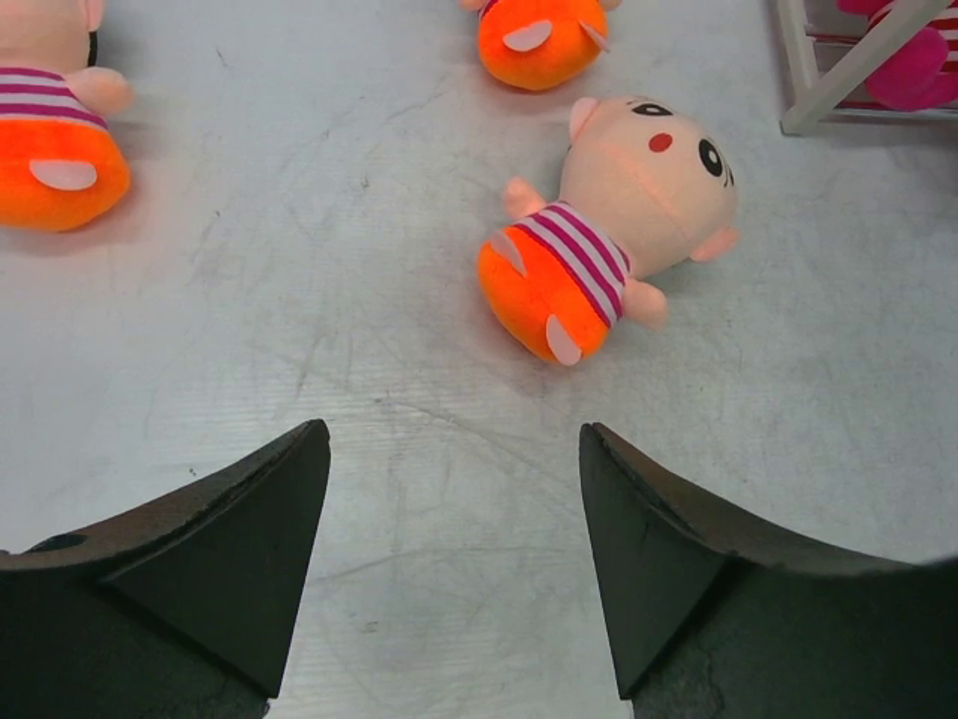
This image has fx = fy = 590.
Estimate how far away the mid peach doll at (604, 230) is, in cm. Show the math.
Real size ≈ 15.5 cm
Endpoints: (511, 334), (699, 126)
Apparent size = sqrt((699 - 511)^2 + (334 - 126)^2) = 280 px
Depth = focal length * real size / apparent size = 590 * 15.5 / 280 = 32.7 cm
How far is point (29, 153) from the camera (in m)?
0.300
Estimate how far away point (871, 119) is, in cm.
46.1
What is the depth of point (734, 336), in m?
0.404
